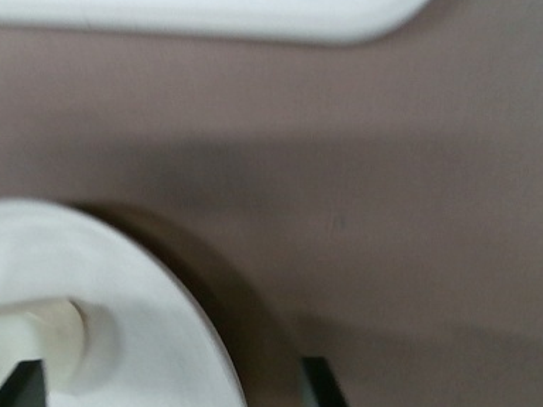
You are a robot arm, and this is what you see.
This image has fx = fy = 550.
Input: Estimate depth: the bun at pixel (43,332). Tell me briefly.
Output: 210 mm or so.
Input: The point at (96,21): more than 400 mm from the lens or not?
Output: no
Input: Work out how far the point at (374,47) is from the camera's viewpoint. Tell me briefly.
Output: Somewhere near 191 mm.
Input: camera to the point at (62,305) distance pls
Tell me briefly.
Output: Depth: 230 mm.
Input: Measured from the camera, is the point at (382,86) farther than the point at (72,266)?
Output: no
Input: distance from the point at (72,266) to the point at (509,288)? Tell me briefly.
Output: Estimated: 169 mm.
